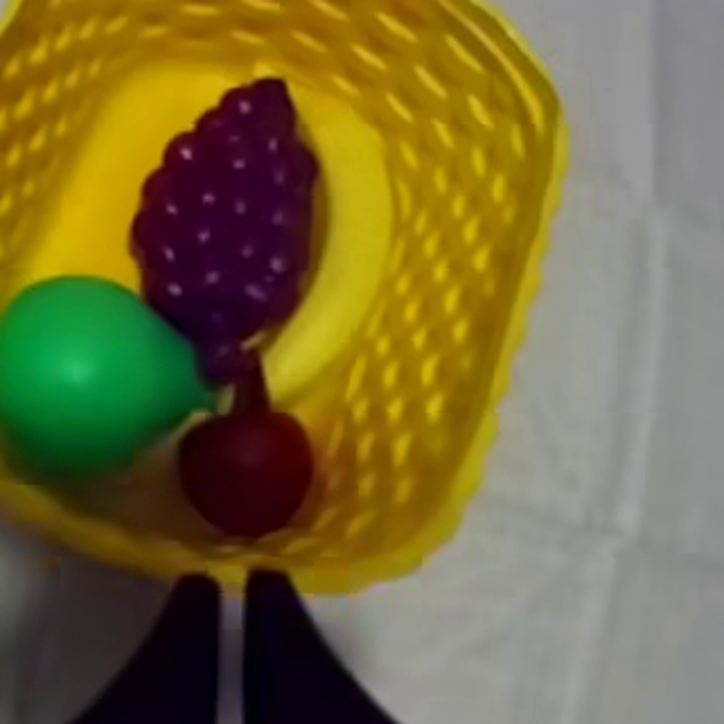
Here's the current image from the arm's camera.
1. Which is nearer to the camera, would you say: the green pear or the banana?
the green pear
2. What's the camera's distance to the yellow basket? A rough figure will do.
0.30 m
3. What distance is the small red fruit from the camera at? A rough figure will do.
0.29 m
